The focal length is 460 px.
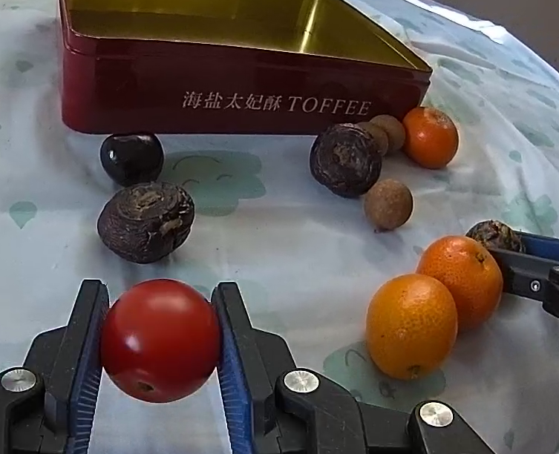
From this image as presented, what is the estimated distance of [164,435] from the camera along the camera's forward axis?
0.12m

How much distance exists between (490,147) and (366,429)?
1.077 feet

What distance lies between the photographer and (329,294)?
18.7cm

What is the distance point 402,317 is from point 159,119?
15.0 centimetres

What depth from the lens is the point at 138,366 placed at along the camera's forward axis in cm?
9.5

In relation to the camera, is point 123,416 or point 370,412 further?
point 123,416

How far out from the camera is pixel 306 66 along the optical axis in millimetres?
234

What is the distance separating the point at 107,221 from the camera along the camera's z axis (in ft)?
0.52

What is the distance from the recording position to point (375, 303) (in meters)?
0.17

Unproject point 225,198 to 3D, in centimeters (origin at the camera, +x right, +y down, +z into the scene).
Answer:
(-2.5, -1.3, 20.8)

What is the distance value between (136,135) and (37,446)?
0.484ft

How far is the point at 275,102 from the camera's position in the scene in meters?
0.24

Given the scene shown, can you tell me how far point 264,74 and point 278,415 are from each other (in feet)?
0.61

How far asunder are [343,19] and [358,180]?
0.682 feet

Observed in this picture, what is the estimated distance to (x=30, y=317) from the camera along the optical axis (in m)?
0.13

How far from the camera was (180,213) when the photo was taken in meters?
0.16

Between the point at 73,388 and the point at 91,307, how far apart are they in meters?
0.03

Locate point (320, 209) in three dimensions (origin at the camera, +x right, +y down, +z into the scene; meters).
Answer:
(0.020, -0.008, 0.224)

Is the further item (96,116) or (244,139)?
(244,139)

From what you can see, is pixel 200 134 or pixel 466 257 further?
pixel 200 134

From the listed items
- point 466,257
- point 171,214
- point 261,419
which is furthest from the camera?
point 466,257

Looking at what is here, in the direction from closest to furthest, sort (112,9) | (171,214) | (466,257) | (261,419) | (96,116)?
(261,419) < (171,214) < (466,257) < (96,116) < (112,9)

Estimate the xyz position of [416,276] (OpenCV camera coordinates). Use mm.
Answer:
(52, 19, 168)
